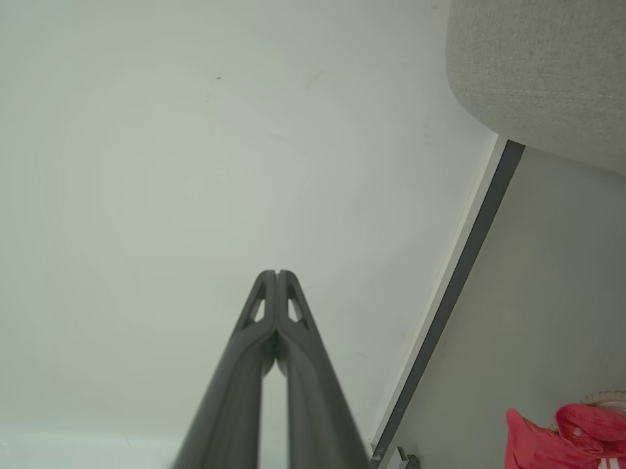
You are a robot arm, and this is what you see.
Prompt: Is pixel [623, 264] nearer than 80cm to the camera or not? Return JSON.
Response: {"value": true}

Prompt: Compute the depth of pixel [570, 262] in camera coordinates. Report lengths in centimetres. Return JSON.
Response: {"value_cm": 55.5}

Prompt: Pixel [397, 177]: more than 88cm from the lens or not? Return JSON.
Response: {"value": false}

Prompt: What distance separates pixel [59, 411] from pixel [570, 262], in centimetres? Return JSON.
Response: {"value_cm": 127.6}

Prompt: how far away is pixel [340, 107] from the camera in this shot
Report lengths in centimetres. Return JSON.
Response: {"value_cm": 59.3}

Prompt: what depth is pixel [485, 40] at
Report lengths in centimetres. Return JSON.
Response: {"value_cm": 28.6}

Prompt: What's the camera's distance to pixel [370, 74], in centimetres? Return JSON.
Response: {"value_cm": 57.8}

